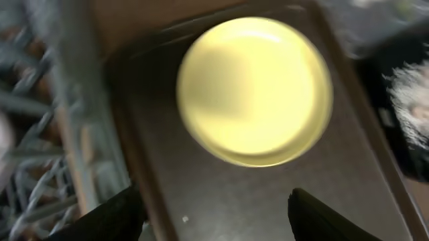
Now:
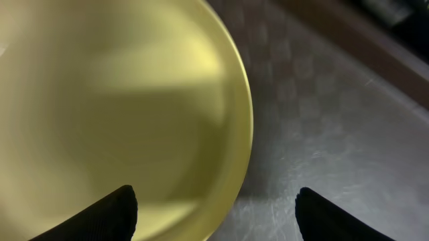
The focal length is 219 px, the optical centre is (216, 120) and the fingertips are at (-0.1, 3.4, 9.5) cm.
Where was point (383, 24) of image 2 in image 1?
[381, 123]
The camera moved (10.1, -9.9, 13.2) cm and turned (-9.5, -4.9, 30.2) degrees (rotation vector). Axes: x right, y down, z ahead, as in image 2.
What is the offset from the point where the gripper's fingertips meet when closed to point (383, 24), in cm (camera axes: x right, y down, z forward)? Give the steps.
In image 1: (381, 123)
Lens distortion: small
Corrected for the turn = (381, 123) rotated by (9.5, 4.9, -30.2) degrees = (387, -12)
Parallax in y = -12 − 24 = -36 px
Pixels from centre = -12 − 120 = -132 px
Depth = (focal length × move down − pixels from centre × move ahead) ÷ parallax = (219 × (-9.9) − (-132) × 13.2) ÷ (-36) = (-2168.1 − (-1742.4)) ÷ (-36) = -425.7 ÷ (-36) = 11.8 cm
Right of the camera = (x − centre x) × depth ÷ focal length = (383 − 216) × 11.8 ÷ 219 = 9.0 cm
Down from the camera = (y − centre y) × depth ÷ focal length = (24 − 120) × 11.8 ÷ 219 = -5.2 cm
Offset = (right, down, depth) − fingertips = (9.0, -5.2, 11.8) − (-0.1, 3.4, 9.5) = (9.1, -8.6, 2.3) cm
Between the fingers? no
